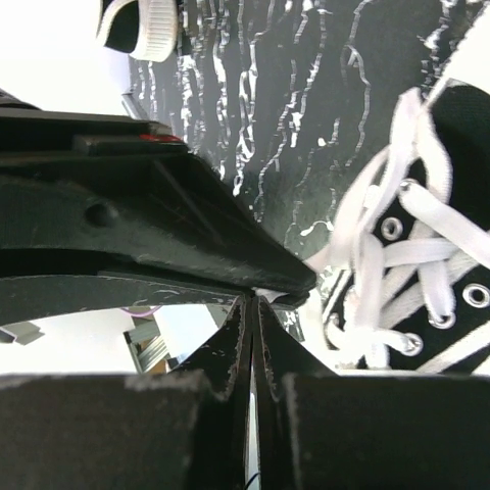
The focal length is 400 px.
Query: If the end effector travels 700 millimetres straight along where it's pointed, does it stop short of the shoe seen at 136,28? True or false?
Result: False.
Query: Is the shoe seen at 136,28 right of the gripper or left of it?
Result: Left.
